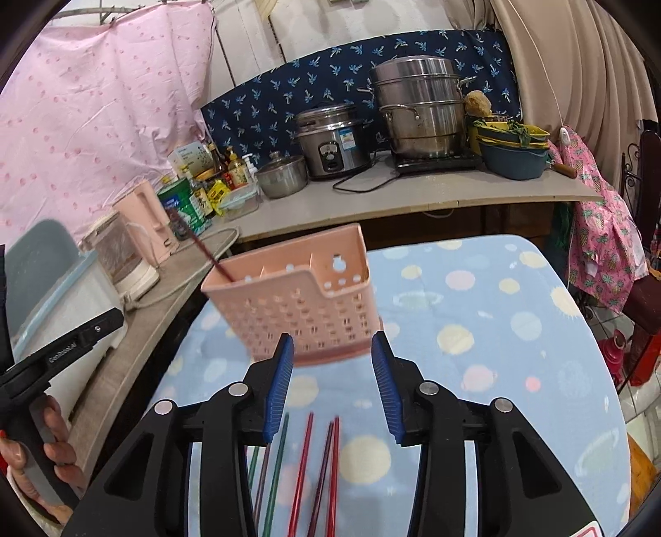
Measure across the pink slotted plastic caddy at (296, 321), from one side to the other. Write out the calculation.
Real size ~ 15.6 cm
Edges: (277, 244), (307, 363)
Size in the image = sqrt((307 - 277)**2 + (363 - 244)**2) = 123 px
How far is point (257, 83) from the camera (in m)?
0.862
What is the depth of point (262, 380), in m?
0.084
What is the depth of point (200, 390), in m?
0.329
